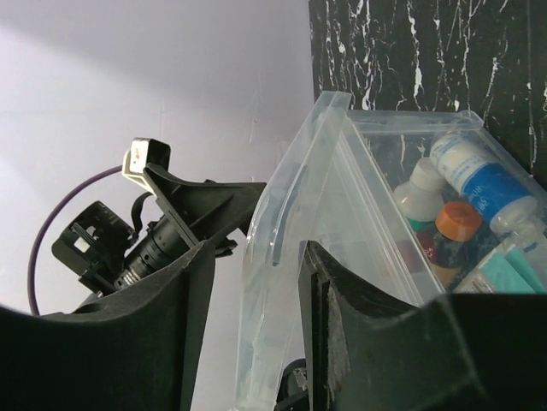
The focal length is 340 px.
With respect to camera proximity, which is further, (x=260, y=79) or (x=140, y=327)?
(x=260, y=79)

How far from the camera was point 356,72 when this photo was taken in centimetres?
48.5

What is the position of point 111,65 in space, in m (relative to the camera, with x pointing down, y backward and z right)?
(-0.296, -0.690, -0.337)

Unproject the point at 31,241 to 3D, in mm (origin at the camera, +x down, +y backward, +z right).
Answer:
(66, -680, -497)

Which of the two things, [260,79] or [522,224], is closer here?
[522,224]

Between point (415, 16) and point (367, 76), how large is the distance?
0.118 m

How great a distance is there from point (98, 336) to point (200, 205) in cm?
26.7

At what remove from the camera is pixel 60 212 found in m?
0.685

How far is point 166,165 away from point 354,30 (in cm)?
33.5

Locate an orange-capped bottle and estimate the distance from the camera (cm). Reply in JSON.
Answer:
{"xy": [457, 221], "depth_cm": 24.9}

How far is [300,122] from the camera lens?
74.3 cm

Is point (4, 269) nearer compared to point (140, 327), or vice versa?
point (140, 327)

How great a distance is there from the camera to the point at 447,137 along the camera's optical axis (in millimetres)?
260

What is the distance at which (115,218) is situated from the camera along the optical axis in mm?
360

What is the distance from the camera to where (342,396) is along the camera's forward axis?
0.076 m

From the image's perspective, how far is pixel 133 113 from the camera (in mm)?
698

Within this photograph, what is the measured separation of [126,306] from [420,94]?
0.346 m

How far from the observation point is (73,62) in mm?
680
